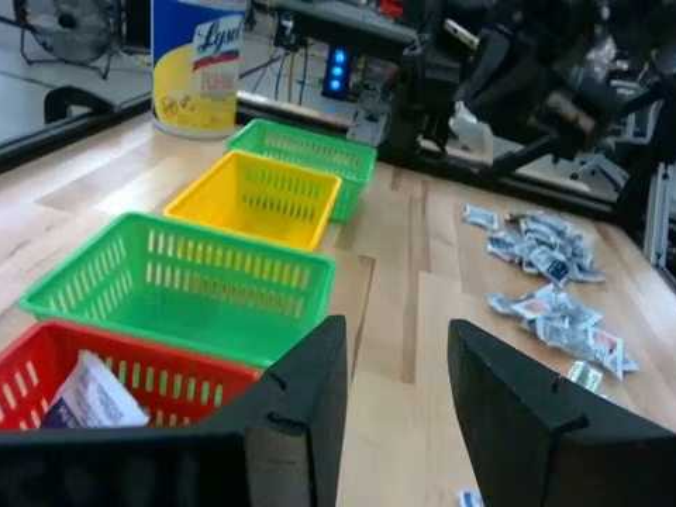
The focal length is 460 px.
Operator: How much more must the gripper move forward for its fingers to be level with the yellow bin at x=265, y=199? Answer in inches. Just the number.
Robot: 14.2
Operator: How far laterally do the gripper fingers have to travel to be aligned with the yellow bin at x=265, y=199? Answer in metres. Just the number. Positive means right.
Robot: -0.109
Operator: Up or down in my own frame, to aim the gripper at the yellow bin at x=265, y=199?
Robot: down
